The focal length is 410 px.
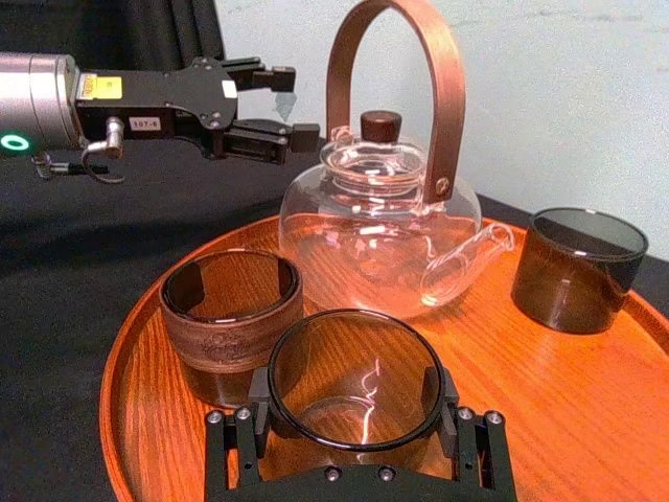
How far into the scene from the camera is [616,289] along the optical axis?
242mm

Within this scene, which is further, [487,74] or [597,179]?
[487,74]

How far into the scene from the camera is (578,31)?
1.152 ft

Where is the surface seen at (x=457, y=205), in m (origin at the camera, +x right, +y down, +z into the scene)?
(0.074, -0.032, 0.254)

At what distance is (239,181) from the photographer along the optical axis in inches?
19.89

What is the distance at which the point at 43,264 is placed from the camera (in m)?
0.345

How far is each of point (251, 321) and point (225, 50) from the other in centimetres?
82.9

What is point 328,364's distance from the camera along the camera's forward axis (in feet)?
0.633

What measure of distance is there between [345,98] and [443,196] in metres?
0.123

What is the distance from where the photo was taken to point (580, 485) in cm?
17.8

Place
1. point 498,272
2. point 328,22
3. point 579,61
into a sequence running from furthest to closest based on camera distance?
point 328,22
point 579,61
point 498,272

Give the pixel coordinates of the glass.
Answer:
(354, 382)

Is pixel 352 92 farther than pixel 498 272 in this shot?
Yes

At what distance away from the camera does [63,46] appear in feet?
2.498

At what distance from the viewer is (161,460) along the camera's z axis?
187 mm

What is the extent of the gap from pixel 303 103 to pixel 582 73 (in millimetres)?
444

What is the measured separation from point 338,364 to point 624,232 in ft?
0.668

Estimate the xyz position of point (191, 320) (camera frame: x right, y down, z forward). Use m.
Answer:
(-0.064, 0.028, 0.183)
